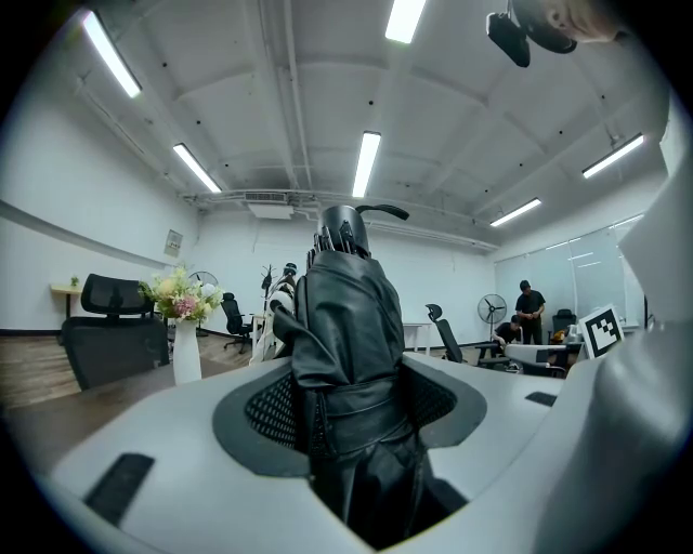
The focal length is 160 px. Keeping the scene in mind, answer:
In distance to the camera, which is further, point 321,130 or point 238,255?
point 238,255

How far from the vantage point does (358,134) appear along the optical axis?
6.587ft

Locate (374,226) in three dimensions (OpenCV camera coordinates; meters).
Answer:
(0.557, -1.022, 3.278)

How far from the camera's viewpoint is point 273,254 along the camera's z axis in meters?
3.315

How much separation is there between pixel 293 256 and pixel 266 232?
89.4 cm

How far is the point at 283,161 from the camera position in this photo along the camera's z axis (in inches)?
88.49

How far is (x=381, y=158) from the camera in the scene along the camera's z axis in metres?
2.484

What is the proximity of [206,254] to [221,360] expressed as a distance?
2643 mm

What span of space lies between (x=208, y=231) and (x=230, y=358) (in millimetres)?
3138

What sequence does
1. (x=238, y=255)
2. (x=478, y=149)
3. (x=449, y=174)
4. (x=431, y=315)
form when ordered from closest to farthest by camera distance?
(x=431, y=315) < (x=478, y=149) < (x=449, y=174) < (x=238, y=255)

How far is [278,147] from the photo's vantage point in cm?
196.4

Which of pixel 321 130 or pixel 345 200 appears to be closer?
pixel 321 130

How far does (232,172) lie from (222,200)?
25.72 inches

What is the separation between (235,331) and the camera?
2.499 m

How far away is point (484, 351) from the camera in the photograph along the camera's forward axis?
4.204 feet

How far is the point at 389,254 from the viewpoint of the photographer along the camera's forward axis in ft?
11.696

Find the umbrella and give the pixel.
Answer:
(347, 325)

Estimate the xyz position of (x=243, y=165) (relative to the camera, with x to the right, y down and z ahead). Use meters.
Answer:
(-1.921, -2.054, 2.374)
